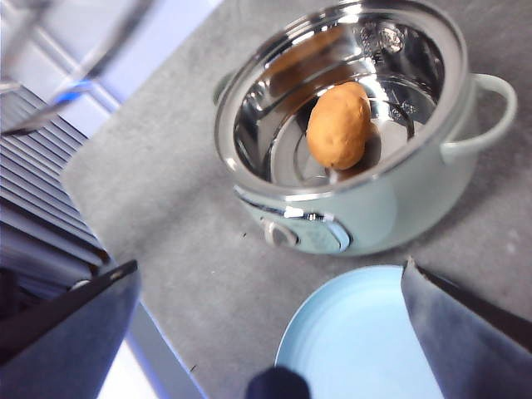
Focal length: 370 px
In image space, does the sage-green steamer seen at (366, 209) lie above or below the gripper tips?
The sage-green steamer seen at (366, 209) appears above the gripper tips in the shot.

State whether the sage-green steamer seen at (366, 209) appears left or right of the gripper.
Relative to the end effector, the sage-green steamer seen at (366, 209) falls on the right.

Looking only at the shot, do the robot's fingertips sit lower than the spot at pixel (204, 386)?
No.

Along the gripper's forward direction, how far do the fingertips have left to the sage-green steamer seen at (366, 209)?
Looking down the gripper's axis, the fingertips are behind the sage-green steamer seen at (366, 209) by 15.9 cm.

